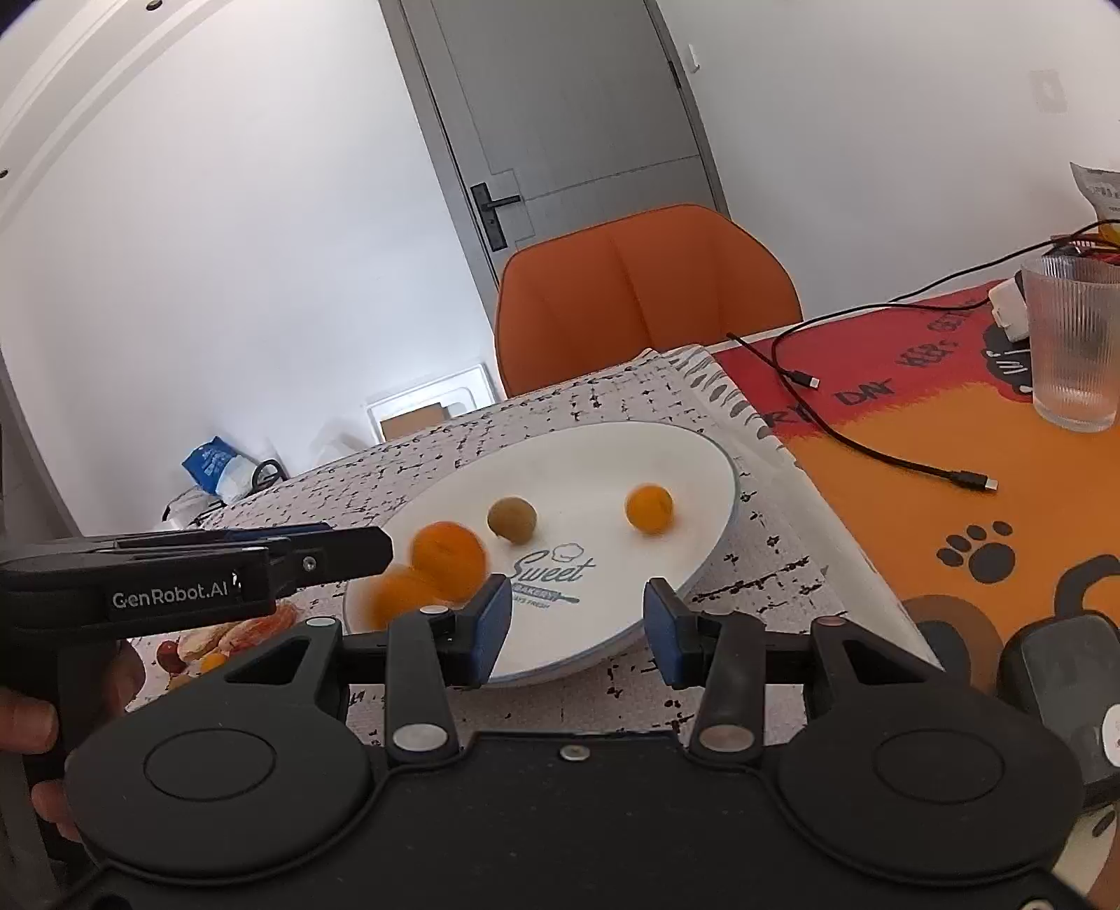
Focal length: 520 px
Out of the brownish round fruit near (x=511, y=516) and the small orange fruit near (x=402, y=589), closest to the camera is the small orange fruit.
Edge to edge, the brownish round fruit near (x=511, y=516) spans 2.9 centimetres.
